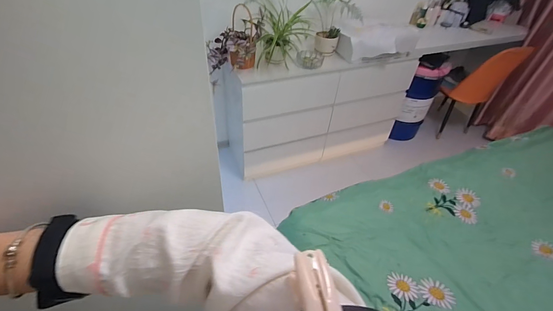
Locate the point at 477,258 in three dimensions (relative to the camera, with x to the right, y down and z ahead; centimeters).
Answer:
(68.7, 35.2, 98.3)

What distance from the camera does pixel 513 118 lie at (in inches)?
79.37

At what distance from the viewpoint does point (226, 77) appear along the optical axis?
1733 mm

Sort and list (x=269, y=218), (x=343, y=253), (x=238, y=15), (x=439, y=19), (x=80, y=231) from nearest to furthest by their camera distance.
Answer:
(x=80, y=231) → (x=343, y=253) → (x=238, y=15) → (x=269, y=218) → (x=439, y=19)

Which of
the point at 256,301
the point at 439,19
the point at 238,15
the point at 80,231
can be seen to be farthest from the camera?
the point at 439,19

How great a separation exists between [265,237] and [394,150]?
6.718ft

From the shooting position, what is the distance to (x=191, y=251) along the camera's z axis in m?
0.25

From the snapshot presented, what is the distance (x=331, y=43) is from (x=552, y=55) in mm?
1434

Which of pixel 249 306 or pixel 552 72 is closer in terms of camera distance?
pixel 249 306

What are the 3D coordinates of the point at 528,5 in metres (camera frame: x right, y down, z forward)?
(1.648, -0.980, 1.874)

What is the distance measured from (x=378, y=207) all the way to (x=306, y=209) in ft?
0.97

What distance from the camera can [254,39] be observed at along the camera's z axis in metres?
1.41

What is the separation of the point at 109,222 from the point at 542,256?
128.1cm

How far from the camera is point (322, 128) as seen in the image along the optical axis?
1857mm

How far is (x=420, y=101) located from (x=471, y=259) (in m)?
1.29

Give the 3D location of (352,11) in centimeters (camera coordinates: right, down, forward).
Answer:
(39.9, -75.7, 151.0)

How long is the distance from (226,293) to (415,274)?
0.94 m

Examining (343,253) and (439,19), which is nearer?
(343,253)

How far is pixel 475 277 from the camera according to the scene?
954mm

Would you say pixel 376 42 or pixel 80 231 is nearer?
pixel 80 231

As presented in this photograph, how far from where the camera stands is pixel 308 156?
196.8 cm

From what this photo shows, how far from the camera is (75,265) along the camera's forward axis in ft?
0.81

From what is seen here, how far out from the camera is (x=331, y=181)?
182.9cm
